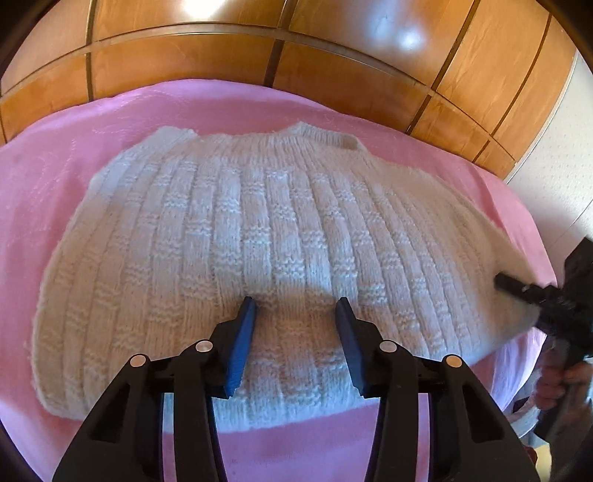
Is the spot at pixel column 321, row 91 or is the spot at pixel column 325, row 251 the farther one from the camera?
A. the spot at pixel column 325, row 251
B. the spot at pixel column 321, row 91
B. the spot at pixel column 321, row 91
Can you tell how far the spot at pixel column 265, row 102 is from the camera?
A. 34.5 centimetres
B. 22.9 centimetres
A. 34.5 centimetres
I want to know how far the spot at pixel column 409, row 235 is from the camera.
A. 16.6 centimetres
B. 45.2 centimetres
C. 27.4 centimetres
A. 16.6 centimetres
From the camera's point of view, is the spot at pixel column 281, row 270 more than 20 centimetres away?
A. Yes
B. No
B. No
